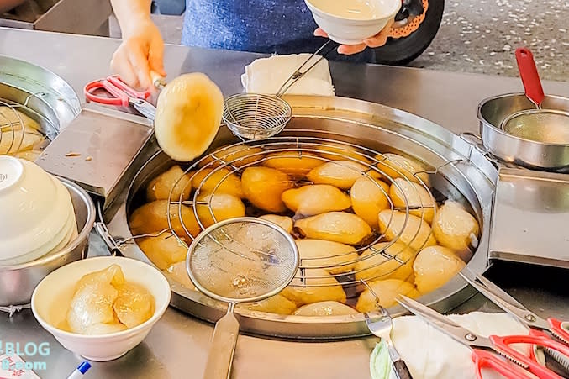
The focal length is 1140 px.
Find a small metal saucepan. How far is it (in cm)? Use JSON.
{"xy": [9, 276], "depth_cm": 105.4}
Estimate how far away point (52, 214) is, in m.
1.074
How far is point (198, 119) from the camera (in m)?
1.241
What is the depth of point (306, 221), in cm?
124.2
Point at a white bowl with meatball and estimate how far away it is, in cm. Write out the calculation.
Pixel: (107, 317)
Edge pixels: (34, 313), (169, 297)
Size in the image = sqrt((169 - 34)**2 + (313 - 297)**2) = 136 px
Physical size ~ 12.3 cm
Depth = focal length * physical size / size in the image = 1140 * 12.3 / 136 = 103.1 cm
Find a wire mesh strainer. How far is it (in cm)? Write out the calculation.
Pixel: (266, 106)
Edge pixels: (232, 133), (339, 44)
Size in the image = sqrt((339 - 232)**2 + (133 - 44)**2) = 139 px
Physical size ~ 16.4 cm
Depth = focal length * physical size / size in the image = 1140 * 16.4 / 139 = 134.5 cm
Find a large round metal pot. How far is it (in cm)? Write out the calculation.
Pixel: (360, 130)
Edge pixels: (128, 255), (491, 164)
Size in the image = sqrt((491 - 128)**2 + (255 - 164)**2) = 374 px
Physical size ~ 42.4 cm
Depth = focal length * physical size / size in the image = 1140 * 42.4 / 374 = 129.2 cm
